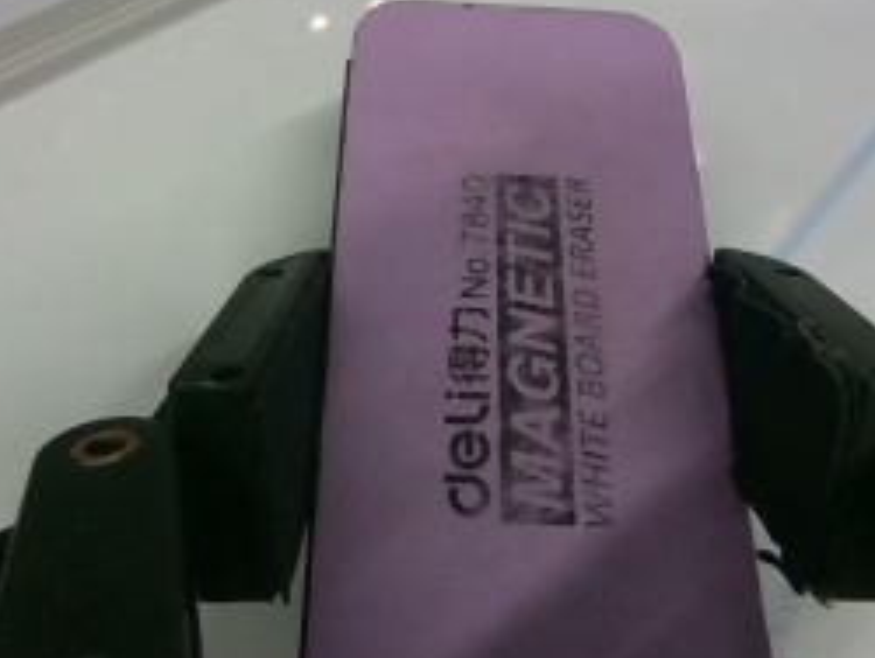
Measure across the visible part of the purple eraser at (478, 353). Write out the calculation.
Actual span ≈ 4.4 cm
Edges: (330, 353), (719, 353)
Span in the image = 719 − 330 = 389 px
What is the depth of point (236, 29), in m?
0.156
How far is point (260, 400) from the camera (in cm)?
6.8
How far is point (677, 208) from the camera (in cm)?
9.4
